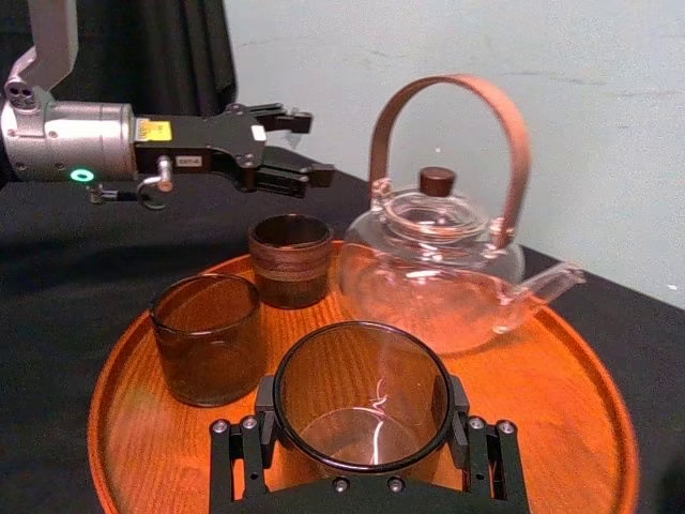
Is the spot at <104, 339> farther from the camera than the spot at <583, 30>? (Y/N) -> N.
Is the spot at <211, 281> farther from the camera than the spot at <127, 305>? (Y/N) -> N.
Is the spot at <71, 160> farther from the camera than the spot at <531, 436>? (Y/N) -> Y.
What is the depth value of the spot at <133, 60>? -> 88.9 cm.
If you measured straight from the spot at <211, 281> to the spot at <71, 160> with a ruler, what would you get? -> 13.2 cm.
